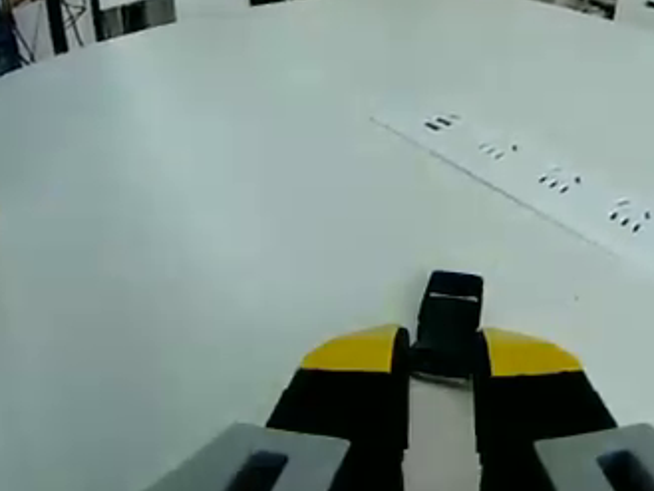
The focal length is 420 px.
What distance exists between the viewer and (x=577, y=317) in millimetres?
126

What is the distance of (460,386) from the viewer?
11.8 cm

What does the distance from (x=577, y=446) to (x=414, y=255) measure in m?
0.110

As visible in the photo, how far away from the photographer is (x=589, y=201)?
17.0 centimetres

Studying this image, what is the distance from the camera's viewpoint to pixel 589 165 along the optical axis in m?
0.191

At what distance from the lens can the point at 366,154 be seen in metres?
0.217

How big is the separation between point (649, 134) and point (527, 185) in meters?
0.126

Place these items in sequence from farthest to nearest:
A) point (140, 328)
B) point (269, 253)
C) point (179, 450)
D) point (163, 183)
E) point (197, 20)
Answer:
point (197, 20)
point (163, 183)
point (269, 253)
point (140, 328)
point (179, 450)

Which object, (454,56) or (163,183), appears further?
(454,56)

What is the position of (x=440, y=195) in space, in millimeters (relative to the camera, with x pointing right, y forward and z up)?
(52, 186, 23)

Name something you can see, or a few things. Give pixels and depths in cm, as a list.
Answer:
- white table [205, 253]: 16.9 cm
- white power strip [623, 229]: 15.3 cm

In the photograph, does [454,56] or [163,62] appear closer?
[454,56]

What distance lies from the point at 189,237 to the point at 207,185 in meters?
0.039

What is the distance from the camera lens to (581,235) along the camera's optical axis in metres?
0.155

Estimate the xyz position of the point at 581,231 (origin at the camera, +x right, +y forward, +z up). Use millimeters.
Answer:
(108, 156, 2)

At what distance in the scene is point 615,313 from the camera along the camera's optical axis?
0.123 metres

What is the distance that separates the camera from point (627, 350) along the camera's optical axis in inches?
4.37

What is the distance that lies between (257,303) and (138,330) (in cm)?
4.7
